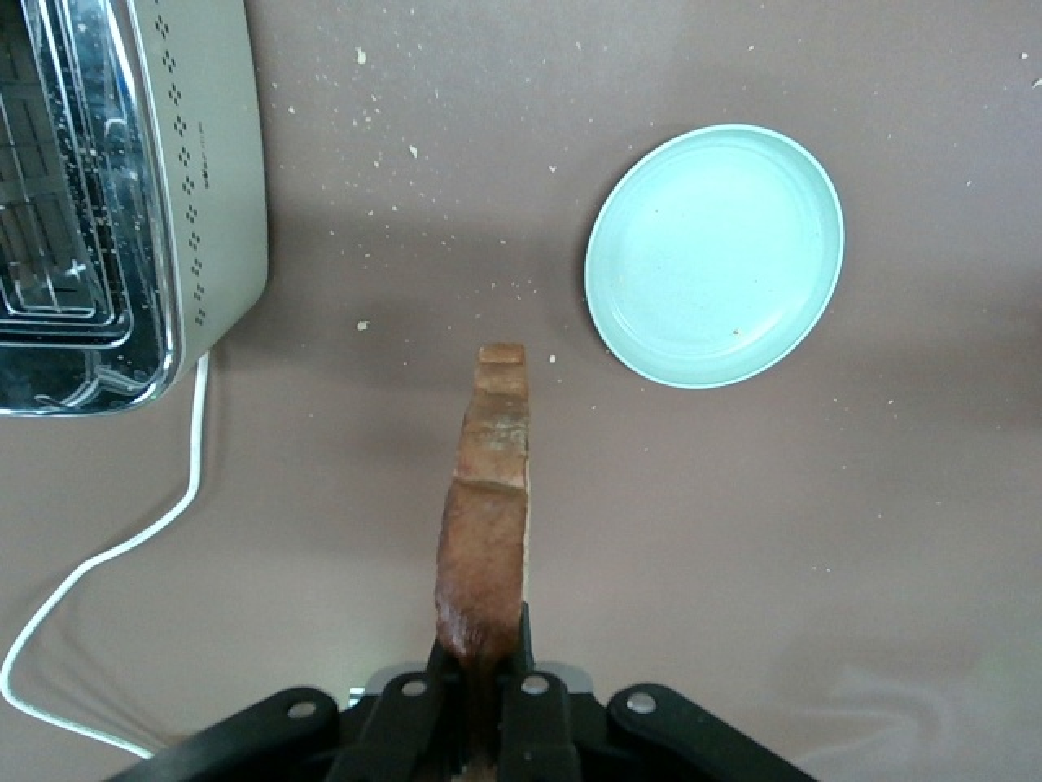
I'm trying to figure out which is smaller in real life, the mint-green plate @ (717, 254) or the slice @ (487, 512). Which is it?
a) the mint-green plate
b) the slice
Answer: b)
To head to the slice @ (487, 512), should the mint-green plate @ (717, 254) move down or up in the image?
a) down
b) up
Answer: a)
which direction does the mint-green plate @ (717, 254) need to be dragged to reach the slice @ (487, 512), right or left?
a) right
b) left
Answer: b)
